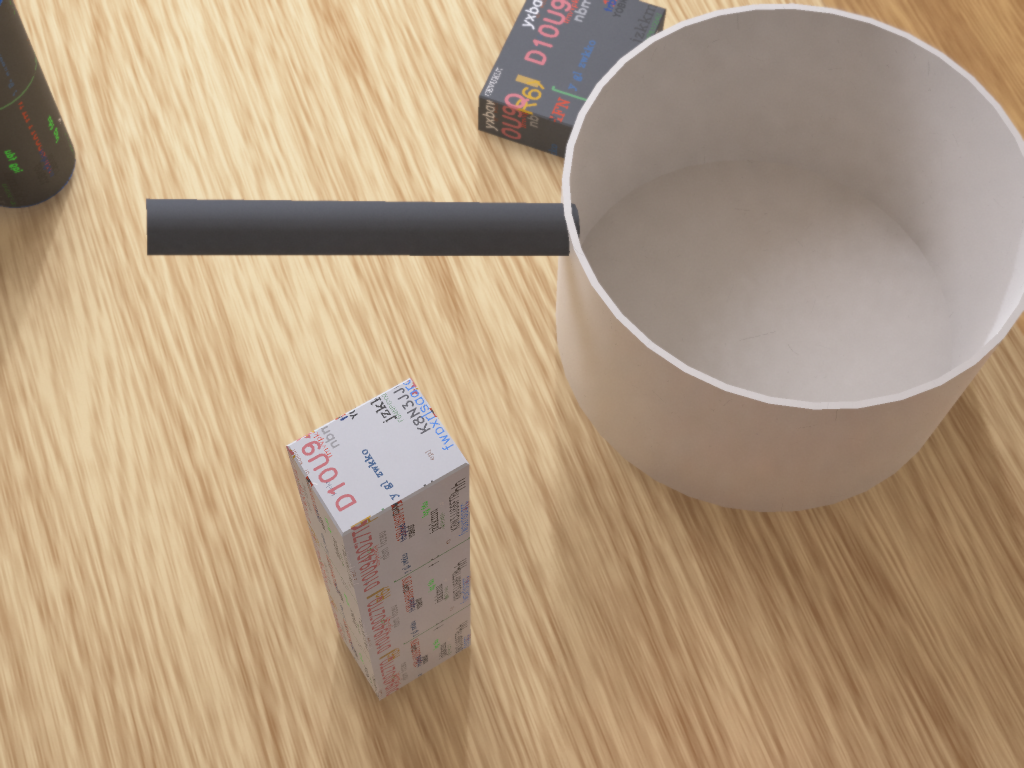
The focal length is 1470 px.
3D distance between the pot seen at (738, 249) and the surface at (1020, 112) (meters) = 1.260
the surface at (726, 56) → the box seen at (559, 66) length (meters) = 0.100
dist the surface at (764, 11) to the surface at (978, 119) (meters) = 0.105
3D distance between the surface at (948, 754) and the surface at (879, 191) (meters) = 0.275
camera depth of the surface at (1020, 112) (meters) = 1.837
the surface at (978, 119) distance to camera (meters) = 0.642
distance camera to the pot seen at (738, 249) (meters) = 0.725
